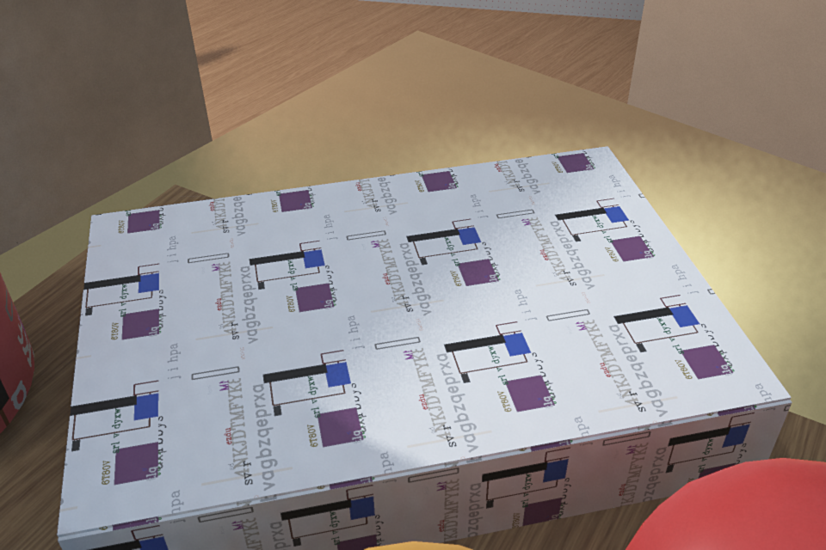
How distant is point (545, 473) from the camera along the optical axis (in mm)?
230

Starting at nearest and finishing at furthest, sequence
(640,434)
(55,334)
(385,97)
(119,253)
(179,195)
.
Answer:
(640,434) < (119,253) < (55,334) < (179,195) < (385,97)

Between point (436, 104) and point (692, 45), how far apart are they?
1.529 m

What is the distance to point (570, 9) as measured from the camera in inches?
104.05

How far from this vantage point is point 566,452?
0.226m

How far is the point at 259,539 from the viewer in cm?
22.2

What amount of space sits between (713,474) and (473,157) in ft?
0.756

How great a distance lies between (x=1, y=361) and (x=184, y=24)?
45.2 cm

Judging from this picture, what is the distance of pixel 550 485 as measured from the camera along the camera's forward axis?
23.5 centimetres

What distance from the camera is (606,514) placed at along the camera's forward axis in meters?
0.248

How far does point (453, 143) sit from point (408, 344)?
6.73 inches

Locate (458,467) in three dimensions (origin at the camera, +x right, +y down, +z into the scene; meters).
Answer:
(0.012, 0.049, 0.220)

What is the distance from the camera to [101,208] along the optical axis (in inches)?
14.36

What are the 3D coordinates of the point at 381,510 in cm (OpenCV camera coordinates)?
(-0.8, 6.1, 22.5)

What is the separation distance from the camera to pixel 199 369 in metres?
0.245

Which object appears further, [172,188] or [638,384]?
[172,188]

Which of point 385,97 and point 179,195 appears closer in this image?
point 179,195

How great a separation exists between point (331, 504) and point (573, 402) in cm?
7.0

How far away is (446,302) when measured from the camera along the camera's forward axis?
0.265m

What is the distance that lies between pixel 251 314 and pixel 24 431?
0.275 ft

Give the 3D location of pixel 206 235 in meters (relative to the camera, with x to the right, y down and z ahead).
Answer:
(-0.070, -0.014, 0.292)

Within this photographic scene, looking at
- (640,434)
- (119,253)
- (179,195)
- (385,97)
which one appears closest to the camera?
(640,434)
